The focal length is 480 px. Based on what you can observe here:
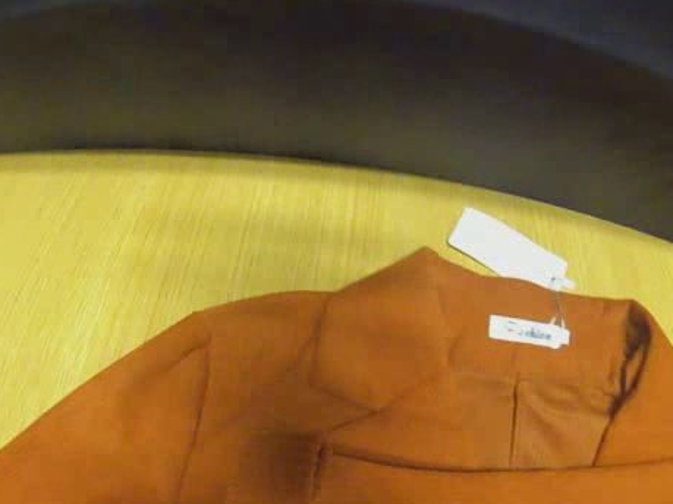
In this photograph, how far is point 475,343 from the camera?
0.920 ft

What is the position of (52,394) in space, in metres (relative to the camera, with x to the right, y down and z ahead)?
(-0.172, 0.093, 0.235)

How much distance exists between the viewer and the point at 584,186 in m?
0.334

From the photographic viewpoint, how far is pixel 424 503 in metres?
0.207

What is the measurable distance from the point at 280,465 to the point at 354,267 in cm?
15.4

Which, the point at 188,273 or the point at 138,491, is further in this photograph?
the point at 188,273

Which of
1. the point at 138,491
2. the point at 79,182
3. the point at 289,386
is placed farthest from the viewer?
the point at 79,182

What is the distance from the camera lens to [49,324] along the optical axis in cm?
26.5

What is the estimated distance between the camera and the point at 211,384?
242mm

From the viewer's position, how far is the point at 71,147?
35.6 centimetres

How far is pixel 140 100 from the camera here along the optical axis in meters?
0.284

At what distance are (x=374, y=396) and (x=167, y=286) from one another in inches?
6.04

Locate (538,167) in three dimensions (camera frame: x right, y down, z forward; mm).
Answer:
(151, -77, 324)

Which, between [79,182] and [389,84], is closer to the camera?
[389,84]

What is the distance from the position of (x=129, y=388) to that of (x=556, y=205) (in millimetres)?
368

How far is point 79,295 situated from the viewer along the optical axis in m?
0.281

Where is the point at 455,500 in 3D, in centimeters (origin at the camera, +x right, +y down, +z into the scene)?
(7.0, 14.1, 21.1)

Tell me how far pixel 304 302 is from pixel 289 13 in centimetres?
18.3

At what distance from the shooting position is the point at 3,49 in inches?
8.09

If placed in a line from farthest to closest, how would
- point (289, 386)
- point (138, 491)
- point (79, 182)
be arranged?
point (79, 182)
point (289, 386)
point (138, 491)

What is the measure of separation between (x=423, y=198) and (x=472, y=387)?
167 millimetres

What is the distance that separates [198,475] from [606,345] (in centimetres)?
28.4
